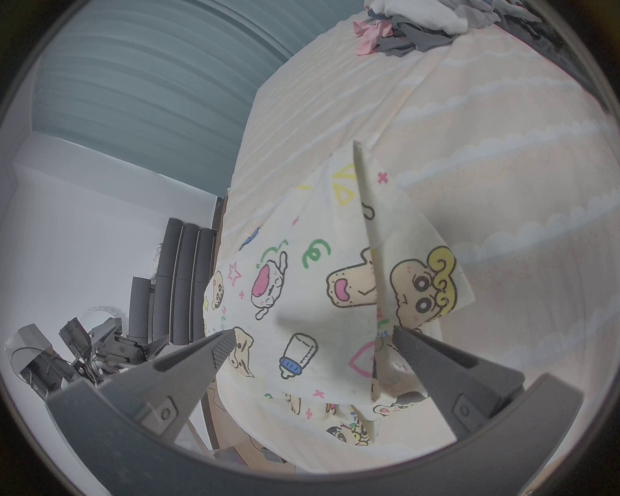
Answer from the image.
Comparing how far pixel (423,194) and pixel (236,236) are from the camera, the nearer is pixel (423,194).
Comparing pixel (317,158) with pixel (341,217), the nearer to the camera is pixel (341,217).
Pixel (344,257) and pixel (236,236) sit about 30.7 centimeters from each other.
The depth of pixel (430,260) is 8.8 centimeters.
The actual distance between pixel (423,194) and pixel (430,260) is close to 6.5 centimeters.
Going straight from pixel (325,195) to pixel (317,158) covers 15.1 centimeters.
